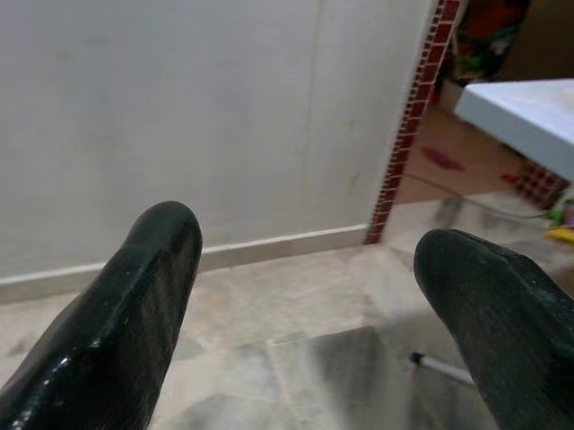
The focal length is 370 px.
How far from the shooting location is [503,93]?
0.54m

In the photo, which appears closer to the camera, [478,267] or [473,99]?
[478,267]

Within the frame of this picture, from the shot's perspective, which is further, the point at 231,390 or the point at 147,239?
the point at 231,390

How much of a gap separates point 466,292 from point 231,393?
0.92m

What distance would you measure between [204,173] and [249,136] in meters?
0.15

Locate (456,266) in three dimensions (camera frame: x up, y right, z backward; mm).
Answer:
(-13, 39, -87)

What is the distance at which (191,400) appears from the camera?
2.827 ft

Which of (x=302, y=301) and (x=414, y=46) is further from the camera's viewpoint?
(x=302, y=301)

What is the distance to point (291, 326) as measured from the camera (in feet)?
3.42

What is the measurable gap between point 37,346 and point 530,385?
0.268 feet

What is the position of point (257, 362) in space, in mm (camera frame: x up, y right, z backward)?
(-388, -87, -950)

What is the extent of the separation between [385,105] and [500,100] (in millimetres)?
529

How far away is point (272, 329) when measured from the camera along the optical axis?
3.372 ft

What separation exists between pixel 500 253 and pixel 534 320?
19mm

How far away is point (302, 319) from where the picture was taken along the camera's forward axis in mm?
1067

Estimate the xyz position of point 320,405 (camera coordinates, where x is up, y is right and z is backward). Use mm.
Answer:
(-468, 72, -887)

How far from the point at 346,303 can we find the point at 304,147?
19.44 inches

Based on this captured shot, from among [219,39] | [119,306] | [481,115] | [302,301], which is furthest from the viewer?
[302,301]

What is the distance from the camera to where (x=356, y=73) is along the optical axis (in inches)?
36.81

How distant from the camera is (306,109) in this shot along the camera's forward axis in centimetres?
94.9

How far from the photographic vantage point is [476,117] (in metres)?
0.55

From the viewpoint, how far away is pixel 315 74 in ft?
2.96

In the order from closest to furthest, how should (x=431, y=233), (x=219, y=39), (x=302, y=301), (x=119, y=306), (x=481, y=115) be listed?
(x=119, y=306) → (x=431, y=233) → (x=481, y=115) → (x=219, y=39) → (x=302, y=301)
